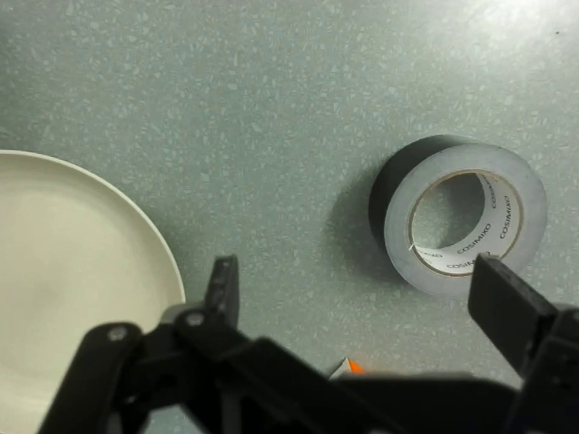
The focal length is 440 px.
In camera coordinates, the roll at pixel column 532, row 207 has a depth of 320 mm.
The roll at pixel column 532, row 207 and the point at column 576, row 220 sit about 92 mm from each other.
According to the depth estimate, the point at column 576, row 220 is 381 mm from the camera.
